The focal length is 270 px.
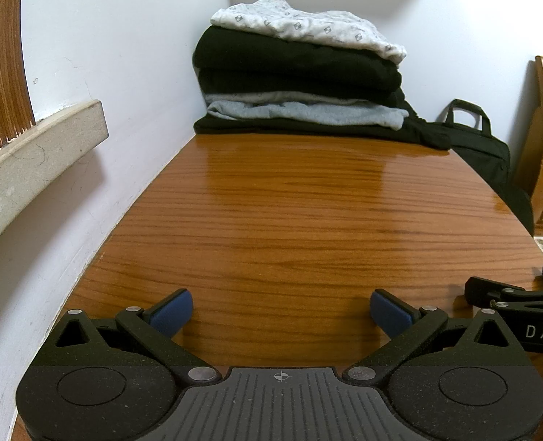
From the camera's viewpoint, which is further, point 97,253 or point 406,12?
point 406,12

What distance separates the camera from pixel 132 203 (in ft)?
0.818

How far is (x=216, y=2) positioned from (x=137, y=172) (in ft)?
1.302

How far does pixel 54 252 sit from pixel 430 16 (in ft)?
2.806

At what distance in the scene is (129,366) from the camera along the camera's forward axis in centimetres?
6.1

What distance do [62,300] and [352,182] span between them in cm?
28.6

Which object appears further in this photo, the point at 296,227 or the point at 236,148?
the point at 236,148

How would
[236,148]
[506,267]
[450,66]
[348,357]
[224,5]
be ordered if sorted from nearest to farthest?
[348,357]
[506,267]
[236,148]
[224,5]
[450,66]

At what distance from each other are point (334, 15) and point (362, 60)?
21.9 centimetres

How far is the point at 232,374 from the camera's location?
0.066 m

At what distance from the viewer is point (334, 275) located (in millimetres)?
177

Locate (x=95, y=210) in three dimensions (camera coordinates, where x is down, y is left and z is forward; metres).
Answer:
(-0.010, 0.148, 0.196)

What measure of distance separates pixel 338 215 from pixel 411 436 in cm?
20.2

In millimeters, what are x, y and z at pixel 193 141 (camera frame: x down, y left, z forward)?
(-116, 116, 382)

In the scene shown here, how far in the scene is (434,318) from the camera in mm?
85

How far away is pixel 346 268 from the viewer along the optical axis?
0.598 ft

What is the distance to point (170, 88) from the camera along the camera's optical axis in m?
0.307

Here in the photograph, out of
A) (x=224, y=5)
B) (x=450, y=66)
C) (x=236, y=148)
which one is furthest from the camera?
(x=450, y=66)

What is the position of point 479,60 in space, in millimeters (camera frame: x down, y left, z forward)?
(-466, -581, 508)

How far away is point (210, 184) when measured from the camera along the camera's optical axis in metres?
0.276

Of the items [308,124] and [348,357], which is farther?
[308,124]

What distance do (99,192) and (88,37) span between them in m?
0.137

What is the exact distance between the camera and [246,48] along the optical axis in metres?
0.345
